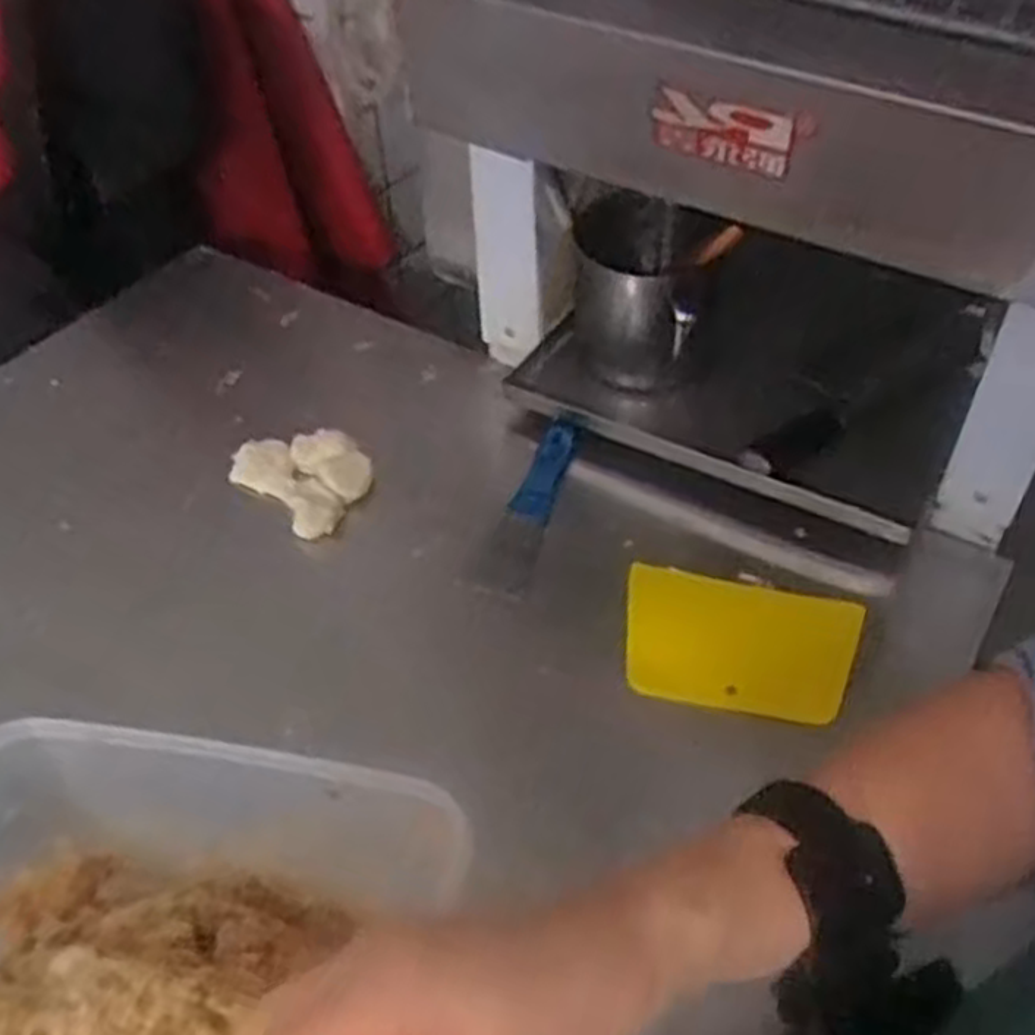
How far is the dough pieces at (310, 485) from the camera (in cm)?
78.5
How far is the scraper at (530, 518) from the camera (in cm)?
77.6
